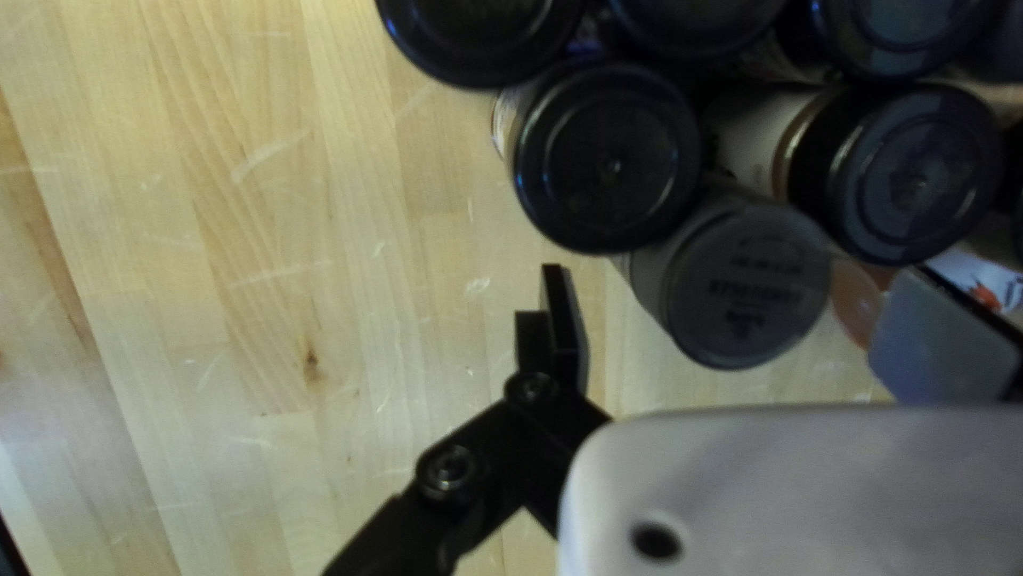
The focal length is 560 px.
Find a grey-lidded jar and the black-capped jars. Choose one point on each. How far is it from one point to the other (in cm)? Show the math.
Grey-lidded jar: at (756, 293), depth ≈ 13.5 cm
Black-capped jars: at (606, 157), depth ≈ 12.4 cm
Offset across the image ≈ 4.9 cm
Depth offset = 13.5 - 12.4 = 1.1 cm
Total distance = sqrt(offset across the image^2 + depth offset^2) = sqrt(4.9^2 + 1.1^2) = 5.0 cm
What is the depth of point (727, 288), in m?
0.134
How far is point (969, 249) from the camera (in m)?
0.161
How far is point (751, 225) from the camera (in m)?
0.128
